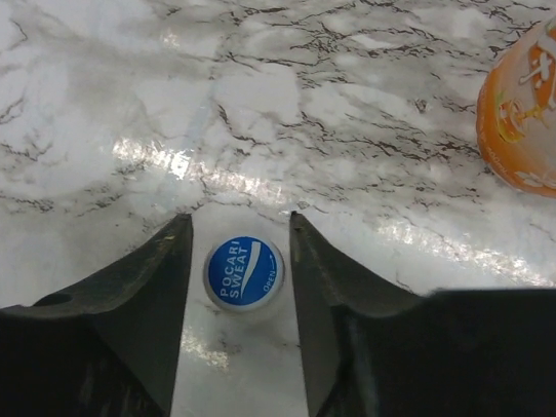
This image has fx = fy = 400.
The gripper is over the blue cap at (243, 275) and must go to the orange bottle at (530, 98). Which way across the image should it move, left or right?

Right

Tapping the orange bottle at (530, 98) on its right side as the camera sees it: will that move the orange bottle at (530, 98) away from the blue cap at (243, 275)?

No

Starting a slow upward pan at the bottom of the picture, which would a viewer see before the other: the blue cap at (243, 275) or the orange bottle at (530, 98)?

The blue cap

